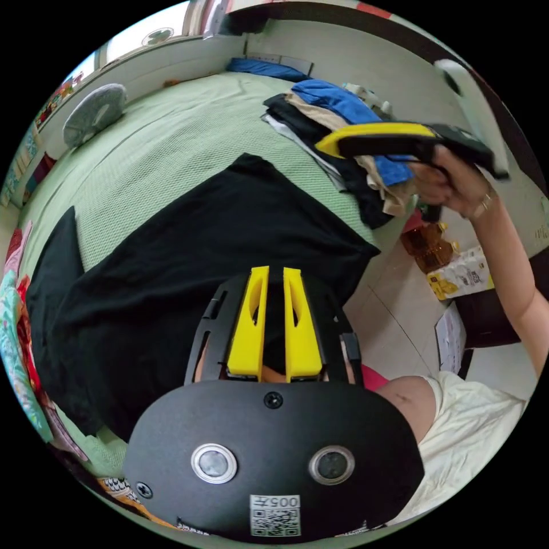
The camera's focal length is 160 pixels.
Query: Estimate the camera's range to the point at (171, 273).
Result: I'd estimate 21.5 centimeters.
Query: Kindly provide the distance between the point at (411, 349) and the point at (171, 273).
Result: About 156.5 centimeters.
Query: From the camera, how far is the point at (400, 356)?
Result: I'd estimate 91.3 centimeters.
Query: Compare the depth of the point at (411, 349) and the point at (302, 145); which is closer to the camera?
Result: The point at (302, 145) is nearer the lens.
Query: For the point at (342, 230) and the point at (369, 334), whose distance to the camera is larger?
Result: The more distant is the point at (369, 334).
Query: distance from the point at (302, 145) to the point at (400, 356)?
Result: About 141.1 centimeters apart.
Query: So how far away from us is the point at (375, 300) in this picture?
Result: The camera is 94.8 centimeters from the point at (375, 300).
